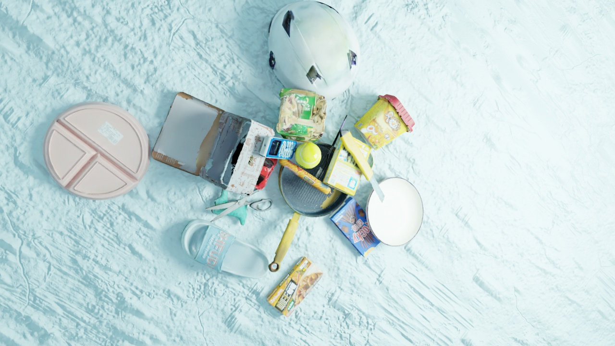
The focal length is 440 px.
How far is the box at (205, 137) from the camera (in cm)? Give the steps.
Endpoints: (163, 123), (263, 165)
True size ~ 26.0 cm
Apparent size = sqrt((263 - 163)**2 + (165 - 123)**2) = 108 px
Distance = focal length * true size / apparent size = 440 * 26.0 / 108 = 105.9 cm
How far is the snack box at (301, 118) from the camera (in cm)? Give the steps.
Endpoints: (301, 89), (302, 141)
True size ~ 12.6 cm
Apparent size = sqrt((302 - 301)**2 + (141 - 89)**2) = 52 px
Distance = focal length * true size / apparent size = 440 * 12.6 / 52 = 106.6 cm
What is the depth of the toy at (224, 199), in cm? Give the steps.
Endpoints: (214, 200), (247, 214)
True size ~ 8.9 cm
Apparent size = sqrt((247 - 214)**2 + (214 - 200)**2) = 36 px
Distance = focal length * true size / apparent size = 440 * 8.9 / 36 = 108.8 cm
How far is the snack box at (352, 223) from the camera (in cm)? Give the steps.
Endpoints: (341, 207), (375, 246)
True size ~ 14.6 cm
Apparent size = sqrt((375 - 341)**2 + (246 - 207)**2) = 52 px
Distance = focal length * true size / apparent size = 440 * 14.6 / 52 = 123.5 cm
